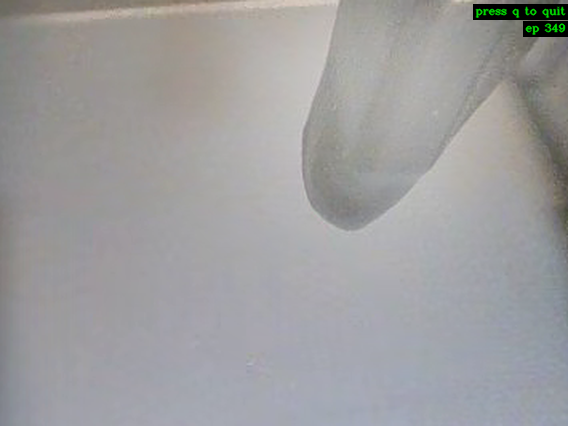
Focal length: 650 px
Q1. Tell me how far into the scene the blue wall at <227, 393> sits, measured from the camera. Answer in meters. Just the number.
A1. 0.670

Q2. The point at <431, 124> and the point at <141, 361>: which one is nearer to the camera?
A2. point at <431, 124>

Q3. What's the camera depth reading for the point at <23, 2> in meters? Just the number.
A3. 0.897

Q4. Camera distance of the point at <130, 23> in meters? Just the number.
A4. 0.916

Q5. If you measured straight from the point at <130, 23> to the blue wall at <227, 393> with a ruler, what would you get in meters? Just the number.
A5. 0.543

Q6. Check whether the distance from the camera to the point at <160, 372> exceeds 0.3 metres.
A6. Yep.

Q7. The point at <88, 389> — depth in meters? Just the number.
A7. 0.641

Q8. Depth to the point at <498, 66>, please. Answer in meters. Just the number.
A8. 0.069

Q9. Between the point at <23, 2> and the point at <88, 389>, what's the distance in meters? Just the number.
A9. 0.570

